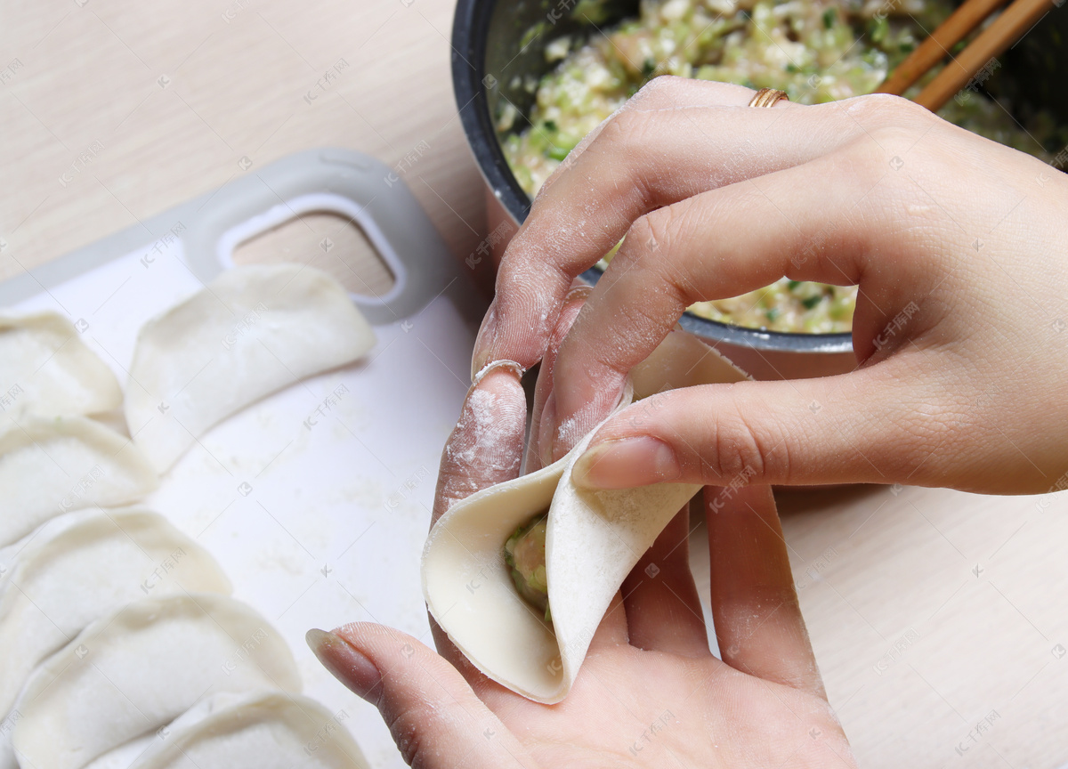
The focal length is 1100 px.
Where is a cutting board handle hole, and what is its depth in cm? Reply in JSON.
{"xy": [322, 251], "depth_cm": 29.6}
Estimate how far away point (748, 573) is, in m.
0.236
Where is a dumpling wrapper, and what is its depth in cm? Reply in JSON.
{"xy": [570, 549], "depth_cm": 20.0}
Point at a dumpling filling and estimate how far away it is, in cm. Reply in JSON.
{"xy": [529, 562], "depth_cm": 21.5}
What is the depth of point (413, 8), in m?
0.321
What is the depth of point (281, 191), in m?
0.297
